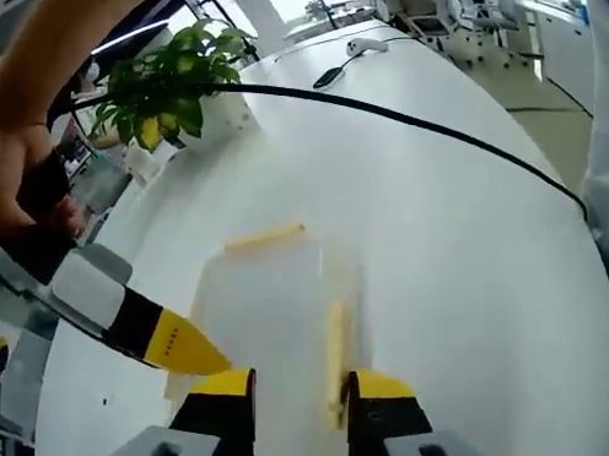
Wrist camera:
(1) Kindly provide the distance between the white tabletop at pixel (465, 267) and the spot at (453, 400).
Solution: about 0.101 metres
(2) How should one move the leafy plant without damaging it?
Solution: Lift it by its pot, not its leaves.
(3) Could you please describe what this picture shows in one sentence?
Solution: A wrist or hand-held camera view shows yellow-tipped gripper fingers near a translucent container with yellow strips along its edges on a white table, with a second yellow-tipped device, a person's hand, a leafy plant and a black cable also in view.
(4) Find the distance between the spot at (141, 104) and the spot at (392, 242).
Solution: about 0.514 metres
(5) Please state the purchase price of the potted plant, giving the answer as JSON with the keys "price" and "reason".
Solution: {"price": null, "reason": "The price of the plant cannot be determined from the photo."}
